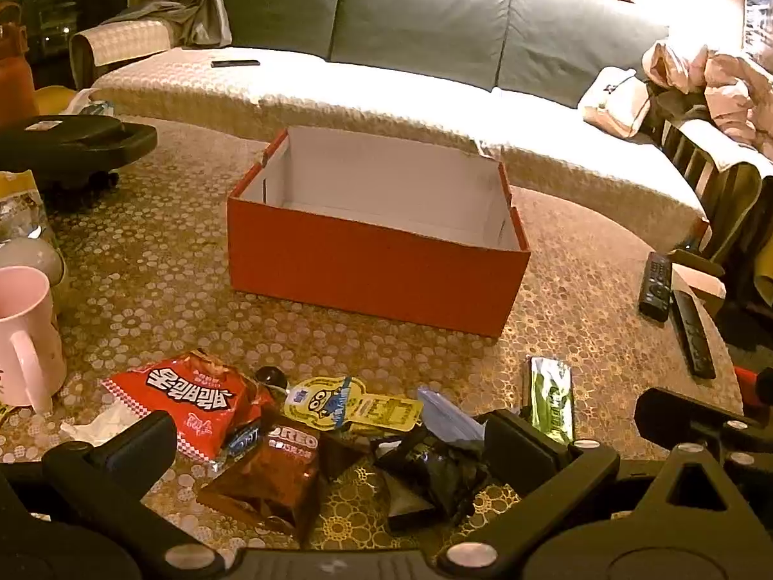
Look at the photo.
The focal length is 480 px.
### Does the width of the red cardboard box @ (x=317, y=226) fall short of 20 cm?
No

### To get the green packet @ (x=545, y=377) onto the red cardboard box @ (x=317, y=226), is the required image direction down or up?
up

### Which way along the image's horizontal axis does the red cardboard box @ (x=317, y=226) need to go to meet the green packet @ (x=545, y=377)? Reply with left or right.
right

